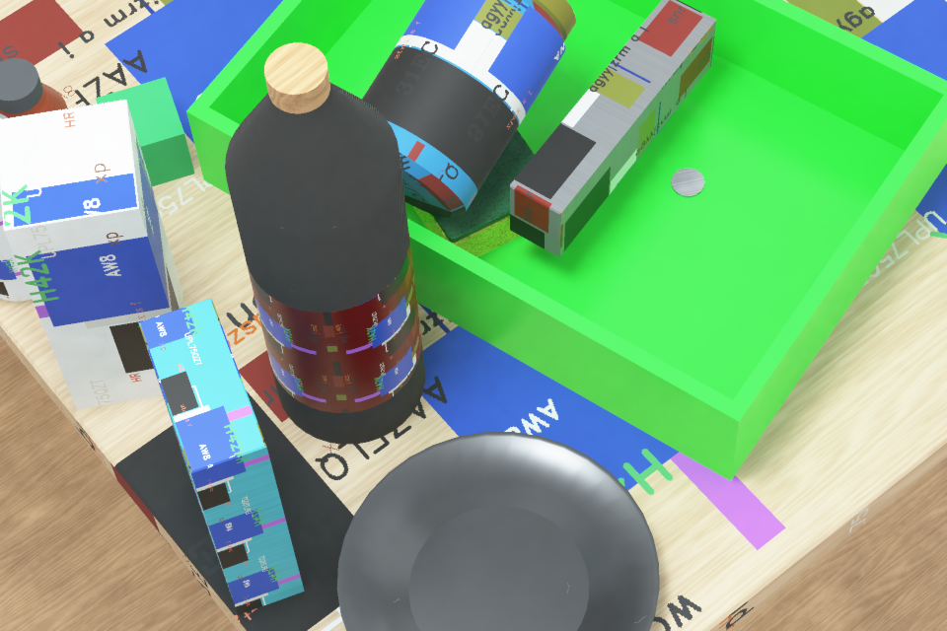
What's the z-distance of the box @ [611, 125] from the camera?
134cm
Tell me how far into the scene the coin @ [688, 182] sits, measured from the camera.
141cm
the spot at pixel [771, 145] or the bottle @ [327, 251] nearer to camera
The bottle @ [327, 251]
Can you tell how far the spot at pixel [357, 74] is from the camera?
146cm
